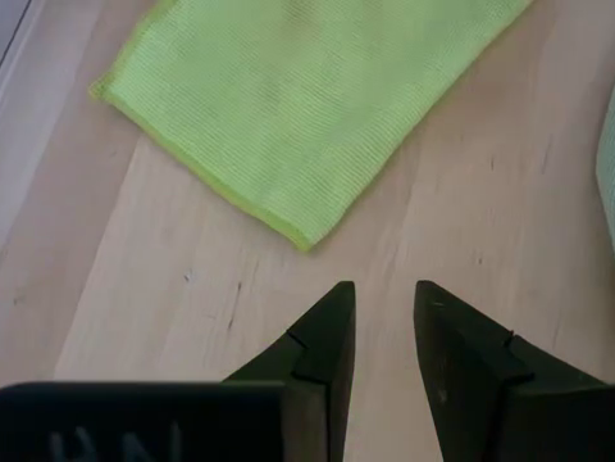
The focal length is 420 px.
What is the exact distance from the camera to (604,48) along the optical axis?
19.4 cm

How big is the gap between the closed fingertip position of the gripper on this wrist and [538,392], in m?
0.06

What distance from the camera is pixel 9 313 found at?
211 millimetres

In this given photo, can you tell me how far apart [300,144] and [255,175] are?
0.088 feet

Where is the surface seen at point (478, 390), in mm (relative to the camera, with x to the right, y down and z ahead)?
(28, 26, 65)

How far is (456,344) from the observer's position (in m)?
0.07

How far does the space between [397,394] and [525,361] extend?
0.12 metres

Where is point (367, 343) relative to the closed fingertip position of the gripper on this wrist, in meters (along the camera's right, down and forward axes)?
(0.006, 0.029, 0.074)

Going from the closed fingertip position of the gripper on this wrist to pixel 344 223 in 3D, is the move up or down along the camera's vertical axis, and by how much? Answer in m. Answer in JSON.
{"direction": "up", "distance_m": 0.024}

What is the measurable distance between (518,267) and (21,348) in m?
0.23

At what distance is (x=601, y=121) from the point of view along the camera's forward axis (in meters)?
0.19

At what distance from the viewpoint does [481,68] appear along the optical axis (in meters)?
0.20

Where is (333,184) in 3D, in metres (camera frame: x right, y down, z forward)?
(0.013, -0.022, 0.198)

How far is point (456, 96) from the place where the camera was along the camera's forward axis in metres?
0.20

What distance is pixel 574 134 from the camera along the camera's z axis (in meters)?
0.19

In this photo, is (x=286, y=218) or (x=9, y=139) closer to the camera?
(x=286, y=218)

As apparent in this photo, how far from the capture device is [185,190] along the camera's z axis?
0.21 metres

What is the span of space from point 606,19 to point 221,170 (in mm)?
210

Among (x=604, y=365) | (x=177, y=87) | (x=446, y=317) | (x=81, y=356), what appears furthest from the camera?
(x=177, y=87)

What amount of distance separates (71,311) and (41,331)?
0.02m

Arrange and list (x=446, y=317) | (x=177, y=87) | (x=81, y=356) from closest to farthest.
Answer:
(x=446, y=317)
(x=81, y=356)
(x=177, y=87)

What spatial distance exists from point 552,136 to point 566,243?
5.2cm

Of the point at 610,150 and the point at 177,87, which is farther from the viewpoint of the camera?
the point at 177,87

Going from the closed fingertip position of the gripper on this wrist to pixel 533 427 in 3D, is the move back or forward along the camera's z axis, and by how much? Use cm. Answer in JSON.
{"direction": "back", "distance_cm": 5.9}

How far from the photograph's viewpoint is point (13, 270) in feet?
0.71

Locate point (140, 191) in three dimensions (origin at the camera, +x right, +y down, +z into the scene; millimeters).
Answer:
(-83, -20, 215)
